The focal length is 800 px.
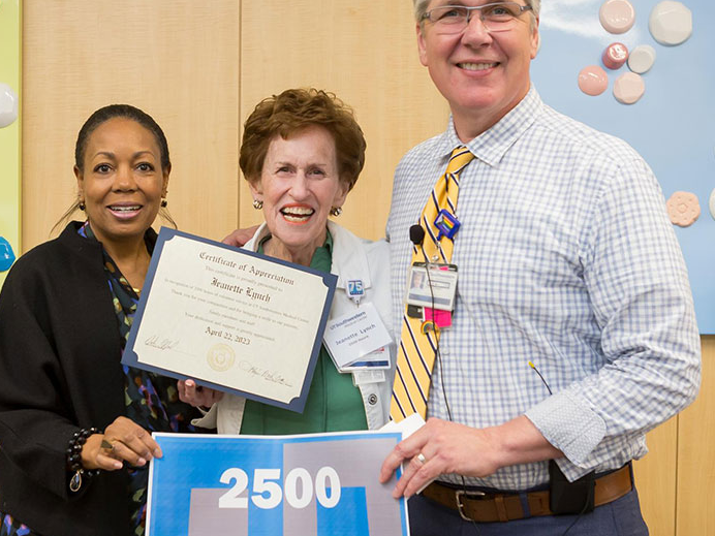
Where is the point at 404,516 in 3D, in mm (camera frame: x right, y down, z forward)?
(80, 435, 1432)

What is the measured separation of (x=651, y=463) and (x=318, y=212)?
1.96 metres

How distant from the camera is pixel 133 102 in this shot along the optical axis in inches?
109

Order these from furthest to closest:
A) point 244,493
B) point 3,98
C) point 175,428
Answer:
point 3,98, point 175,428, point 244,493

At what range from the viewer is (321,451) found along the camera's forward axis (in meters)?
1.46

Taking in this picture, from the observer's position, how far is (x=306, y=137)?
1664 millimetres

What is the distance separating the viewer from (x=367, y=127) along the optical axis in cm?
288

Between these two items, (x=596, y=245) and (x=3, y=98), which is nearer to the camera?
(x=596, y=245)

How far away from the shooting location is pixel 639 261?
4.71 feet

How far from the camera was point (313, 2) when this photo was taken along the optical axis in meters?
2.81

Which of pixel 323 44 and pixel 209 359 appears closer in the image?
pixel 209 359

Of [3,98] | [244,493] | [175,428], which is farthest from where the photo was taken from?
[3,98]

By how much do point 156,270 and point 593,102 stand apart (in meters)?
1.89

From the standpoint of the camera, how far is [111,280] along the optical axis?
175 cm

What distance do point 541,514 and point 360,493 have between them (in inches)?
13.8

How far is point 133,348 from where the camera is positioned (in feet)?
5.01

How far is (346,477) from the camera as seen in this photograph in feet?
4.76

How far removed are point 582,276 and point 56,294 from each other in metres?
1.07

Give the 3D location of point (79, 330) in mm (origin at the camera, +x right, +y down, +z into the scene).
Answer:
(-589, 134, 1658)

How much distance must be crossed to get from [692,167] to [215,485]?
7.18 feet

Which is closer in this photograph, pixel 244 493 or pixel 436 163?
pixel 244 493

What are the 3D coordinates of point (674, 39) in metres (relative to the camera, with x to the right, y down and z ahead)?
(1.09, -0.79, 2.88)

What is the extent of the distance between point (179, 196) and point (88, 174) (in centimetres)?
104
